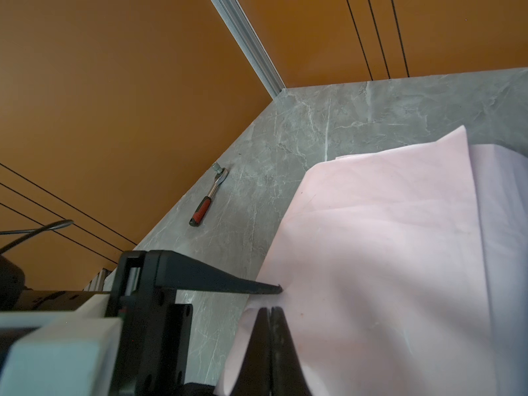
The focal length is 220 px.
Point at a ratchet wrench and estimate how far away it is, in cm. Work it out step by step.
Position in the image: (209, 196)
Endpoints: (196, 226), (221, 167)
Apparent size = √((221 − 196)² + (226 − 167)²) = 64 px
Physical size ≈ 14.2 cm
Distance from the camera = focal length × physical size ÷ apparent size = 220 × 14.2 ÷ 64 = 48.8 cm
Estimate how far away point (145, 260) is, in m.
0.137
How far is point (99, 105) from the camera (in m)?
0.528
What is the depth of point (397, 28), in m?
0.337
